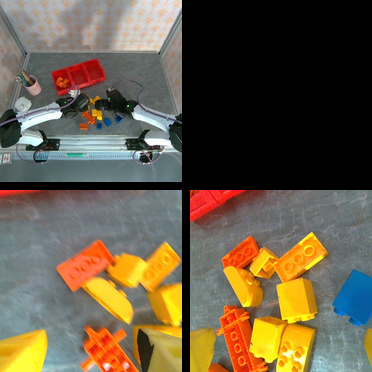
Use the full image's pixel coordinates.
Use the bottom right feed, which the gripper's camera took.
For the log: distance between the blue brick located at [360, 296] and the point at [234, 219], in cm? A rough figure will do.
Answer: 23 centimeters.
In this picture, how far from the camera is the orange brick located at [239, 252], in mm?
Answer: 224 millimeters.
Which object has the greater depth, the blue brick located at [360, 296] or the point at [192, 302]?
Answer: The point at [192, 302].
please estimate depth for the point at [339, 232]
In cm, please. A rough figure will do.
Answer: 17 centimeters.
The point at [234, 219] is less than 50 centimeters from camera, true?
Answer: Yes.
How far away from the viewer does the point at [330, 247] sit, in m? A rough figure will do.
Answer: 0.17 meters.
